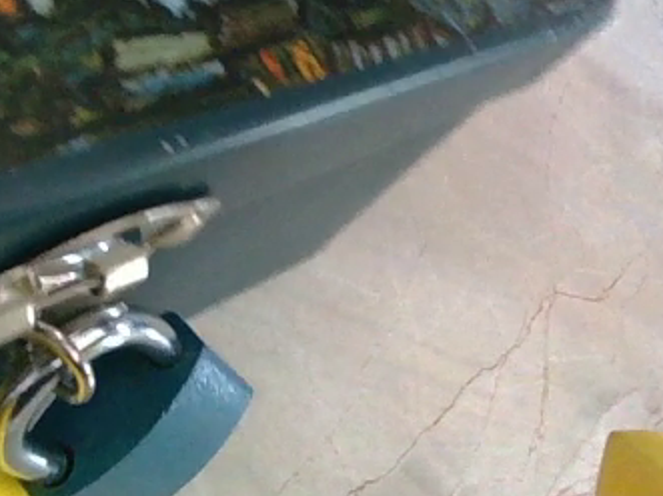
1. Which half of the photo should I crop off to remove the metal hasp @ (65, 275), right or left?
left
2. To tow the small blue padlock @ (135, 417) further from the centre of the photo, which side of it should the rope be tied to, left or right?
left
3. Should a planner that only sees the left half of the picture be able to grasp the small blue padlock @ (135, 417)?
yes
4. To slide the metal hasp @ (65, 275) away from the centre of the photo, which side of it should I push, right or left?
right
